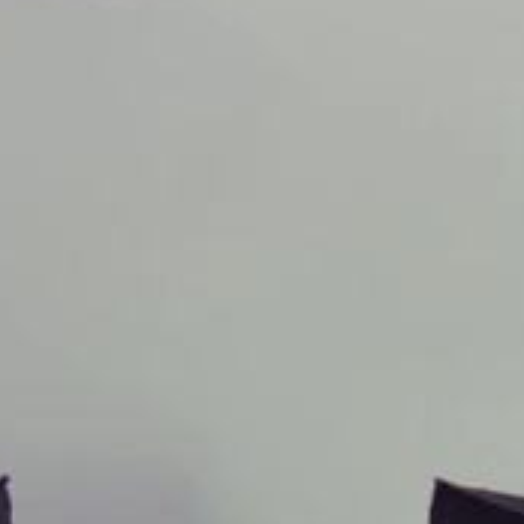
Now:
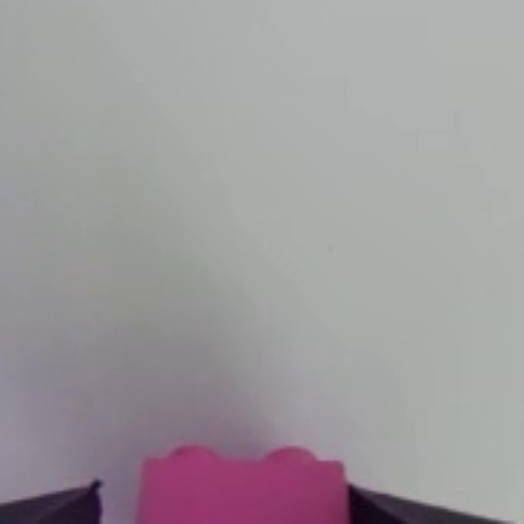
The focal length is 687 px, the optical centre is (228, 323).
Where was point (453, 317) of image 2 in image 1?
out of view
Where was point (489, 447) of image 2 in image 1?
out of view
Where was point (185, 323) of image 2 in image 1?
out of view
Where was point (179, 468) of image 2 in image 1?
out of view
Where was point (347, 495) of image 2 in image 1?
out of view
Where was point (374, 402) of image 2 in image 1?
out of view
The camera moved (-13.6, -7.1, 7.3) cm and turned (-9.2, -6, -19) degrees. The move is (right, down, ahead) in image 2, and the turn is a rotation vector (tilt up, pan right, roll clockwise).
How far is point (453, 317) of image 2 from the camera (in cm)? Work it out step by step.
Same point in image 1: out of view, so can't triangulate
Depth ≈ 13.6 cm
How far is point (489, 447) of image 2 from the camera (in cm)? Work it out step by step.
Same point in image 1: out of view, so can't triangulate
Depth ≈ 13.1 cm
